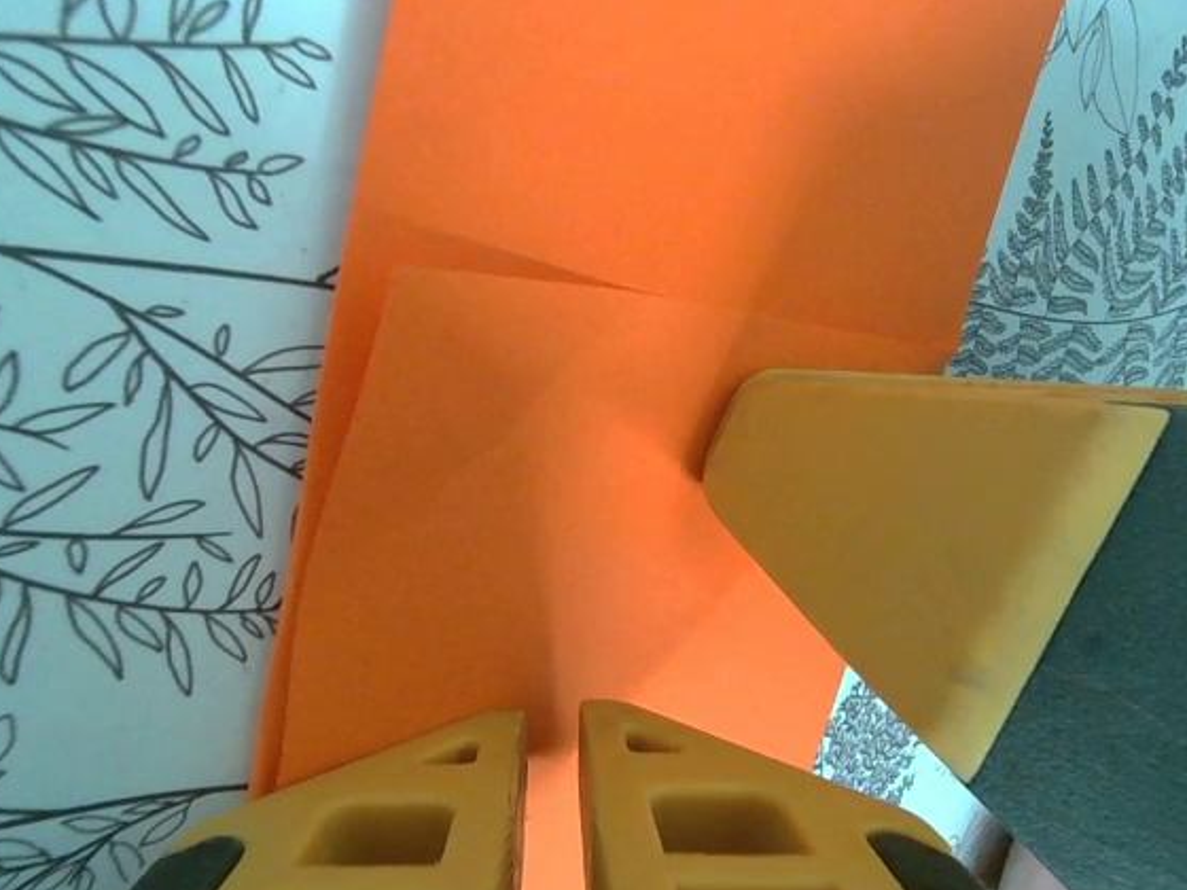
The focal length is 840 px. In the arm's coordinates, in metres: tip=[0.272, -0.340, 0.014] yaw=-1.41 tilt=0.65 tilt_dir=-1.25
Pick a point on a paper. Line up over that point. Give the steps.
Paper: pixel (113, 115)
Spot straight below the gripper: (543, 736)
Error right in the picture ≈ -0.034 m
Error up in the picture ≈ 0.066 m
Picture right, in the arm's axes = (cos(yaw), sin(yaw)) = (cos(-1.41), sin(-1.41)) = (0.160, -0.987)
Picture up, in the arm's axes = (-sin(yaw), cos(yaw)) = (0.987, 0.160)
Move = error right · picture right + error up · picture up = -0.034 · (0.160, -0.987) + 0.066 · (0.987, 0.160) = (0.060, 0.044) m
Target = tip + move = (0.272, -0.340) + (0.060, 0.044) = (0.332, -0.296) m
Length of the move = √(0.060² + 0.044²) = 0.074 m
Lined up before the move (within 0.02 m)? 0.074 ≥ 0.02, so no
